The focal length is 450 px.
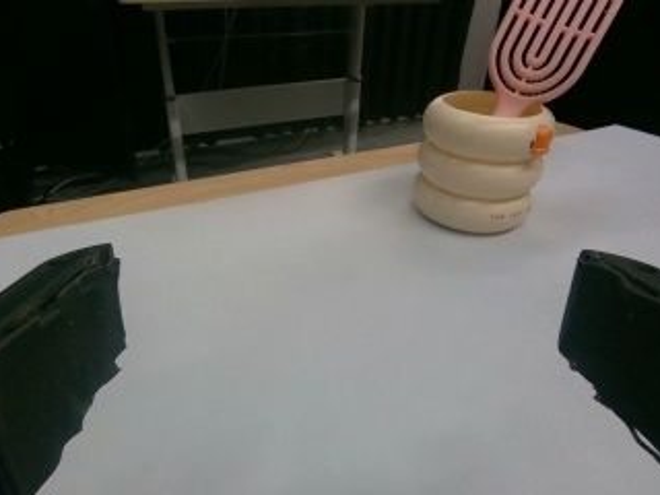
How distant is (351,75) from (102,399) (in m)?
1.827

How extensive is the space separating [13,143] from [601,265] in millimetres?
1990

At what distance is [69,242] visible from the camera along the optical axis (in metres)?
0.352

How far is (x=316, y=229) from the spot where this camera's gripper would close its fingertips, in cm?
27.2

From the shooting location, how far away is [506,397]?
247 millimetres

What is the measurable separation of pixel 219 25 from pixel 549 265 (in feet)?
5.793

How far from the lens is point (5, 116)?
64.99 inches

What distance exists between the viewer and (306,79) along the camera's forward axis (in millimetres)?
2052

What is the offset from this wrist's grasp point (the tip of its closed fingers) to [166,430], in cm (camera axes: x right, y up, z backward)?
(-8.3, -8.3, -10.2)

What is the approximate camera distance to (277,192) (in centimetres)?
44.4

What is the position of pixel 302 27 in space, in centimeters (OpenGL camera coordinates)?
(-12.3, 95.1, -193.0)

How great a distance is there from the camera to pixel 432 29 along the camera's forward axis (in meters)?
2.423

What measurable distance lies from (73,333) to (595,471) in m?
0.236

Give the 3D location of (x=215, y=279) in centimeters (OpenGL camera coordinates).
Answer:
(-8.3, -2.3, -32.1)

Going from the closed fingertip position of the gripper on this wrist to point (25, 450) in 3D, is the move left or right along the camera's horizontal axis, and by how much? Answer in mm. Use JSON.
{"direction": "left", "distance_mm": 44}

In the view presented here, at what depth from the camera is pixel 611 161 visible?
541 millimetres

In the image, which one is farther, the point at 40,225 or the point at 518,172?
the point at 40,225

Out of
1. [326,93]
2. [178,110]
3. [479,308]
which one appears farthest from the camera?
[326,93]

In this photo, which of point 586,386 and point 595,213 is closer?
point 586,386

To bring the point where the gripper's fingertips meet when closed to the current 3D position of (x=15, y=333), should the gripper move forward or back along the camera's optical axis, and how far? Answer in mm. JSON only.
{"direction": "back", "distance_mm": 56}

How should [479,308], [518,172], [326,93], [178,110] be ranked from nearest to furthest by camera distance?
1. [479,308]
2. [518,172]
3. [178,110]
4. [326,93]

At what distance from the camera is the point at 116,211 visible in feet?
1.436

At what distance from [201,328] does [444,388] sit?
0.487ft

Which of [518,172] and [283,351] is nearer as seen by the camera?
[283,351]

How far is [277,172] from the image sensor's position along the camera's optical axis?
532 millimetres

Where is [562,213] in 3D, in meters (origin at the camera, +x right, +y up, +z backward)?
(0.214, 0.032, -0.429)
